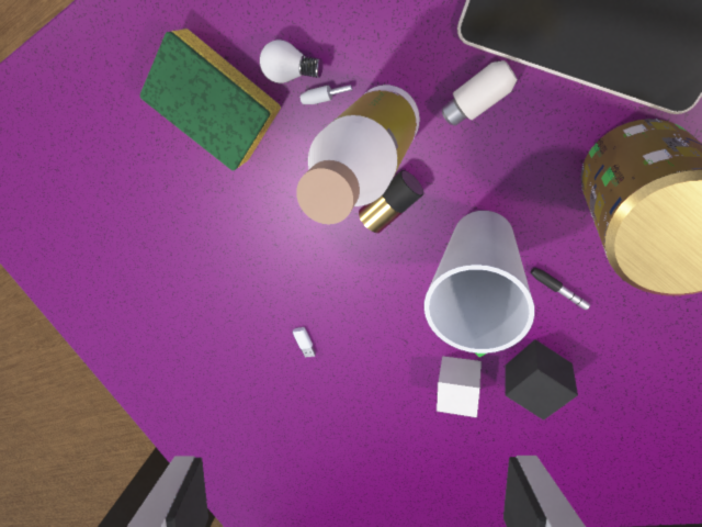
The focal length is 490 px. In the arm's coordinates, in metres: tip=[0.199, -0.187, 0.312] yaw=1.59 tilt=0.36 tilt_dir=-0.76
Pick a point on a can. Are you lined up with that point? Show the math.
Can: pixel (648, 204)
Going straight down, the gripper lands at: (457, 130)
Error right in the picture ≈ 0.106 m
Error up in the picture ≈ -0.002 m
Picture right, in the arm's axes = (cos(yaw), sin(yaw)) = (cos(1.59), sin(1.59)) = (-0.019, 1.000)
Picture up, in the arm's axes = (-sin(yaw), cos(yaw)) = (-1.000, -0.019)
Move = error right × picture right + error up × picture up = 0.106 × (-0.019, 1.000) + (-0.002) × (-1.000, -0.019) = (0.000, 0.106) m
Goal = tip + move = (0.199, -0.187) + (0.000, 0.106) = (0.199, -0.081) m
Length of the move = √(0.000² + 0.106²) = 0.106 m
Lined up (within 0.02 m)? 0.106 ≥ 0.02, so no
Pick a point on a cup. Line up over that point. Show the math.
Cup: pixel (478, 294)
Going straight down, the gripper lands at: (457, 130)
Error right in the picture ≈ 0.031 m
Error up in the picture ≈ -0.112 m
Picture right, in the arm's axes = (cos(yaw), sin(yaw)) = (cos(1.59), sin(1.59)) = (-0.019, 1.000)
Picture up, in the arm's axes = (-sin(yaw), cos(yaw)) = (-1.000, -0.019)
Move = error right × picture right + error up × picture up = 0.031 × (-0.019, 1.000) + (-0.112) × (-1.000, -0.019) = (0.111, 0.033) m
Goal = tip + move = (0.199, -0.187) + (0.111, 0.033) = (0.310, -0.154) m
Length of the move = √(0.111² + 0.033²) = 0.116 m
Lined up before moving (within 0.02 m)? 0.116 ≥ 0.02, so no
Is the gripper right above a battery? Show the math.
Battery: pixel (392, 202)
Going straight down, the gripper lands at: (457, 130)
Error right in the picture ≈ -0.043 m
Error up in the picture ≈ -0.052 m
Picture right, in the arm's axes = (cos(yaw), sin(yaw)) = (cos(1.59), sin(1.59)) = (-0.019, 1.000)
Picture up, in the arm's axes = (-sin(yaw), cos(yaw)) = (-1.000, -0.019)
Move = error right × picture right + error up × picture up = -0.043 × (-0.019, 1.000) + (-0.052) × (-1.000, -0.019) = (0.053, -0.042) m
Goal = tip + move = (0.199, -0.187) + (0.053, -0.042) = (0.252, -0.229) m
Length of the move = √(0.053² + (-0.042)²) = 0.068 m
Lined up (within 0.02 m)? 0.068 ≥ 0.02, so no
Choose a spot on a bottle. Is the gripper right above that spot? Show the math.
Bottle: pixel (358, 154)
Going straight down, the gripper lands at: (457, 130)
Error right in the picture ≈ -0.044 m
Error up in the picture ≈ 0.019 m (as if seen from straight overhead; perspective puts the point's pixel below the landing spot)
Picture right, in the arm's axes = (cos(yaw), sin(yaw)) = (cos(1.59), sin(1.59)) = (-0.019, 1.000)
Picture up, in the arm's axes = (-sin(yaw), cos(yaw)) = (-1.000, -0.019)
Move = error right × picture right + error up × picture up = -0.044 × (-0.019, 1.000) + 0.019 × (-1.000, -0.019) = (-0.018, -0.044) m
Goal = tip + move = (0.199, -0.187) + (-0.018, -0.044) = (0.181, -0.231) m
Length of the move = √((-0.018)² + (-0.044)²) = 0.048 m
Lined up (within 0.02 m)? 0.048 ≥ 0.02, so no
